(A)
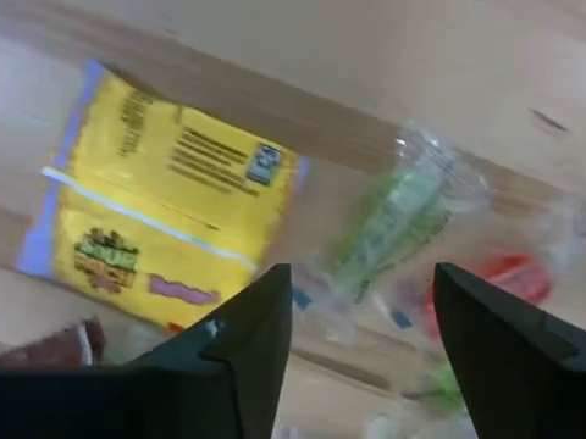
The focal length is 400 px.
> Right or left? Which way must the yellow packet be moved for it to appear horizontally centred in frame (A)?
right
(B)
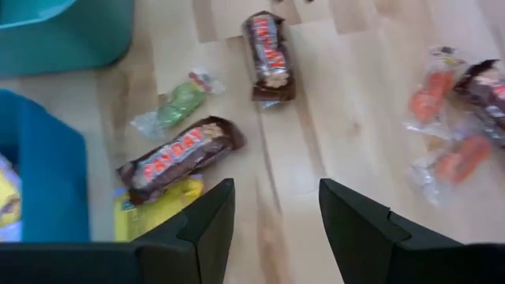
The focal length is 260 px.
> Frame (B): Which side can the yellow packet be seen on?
left
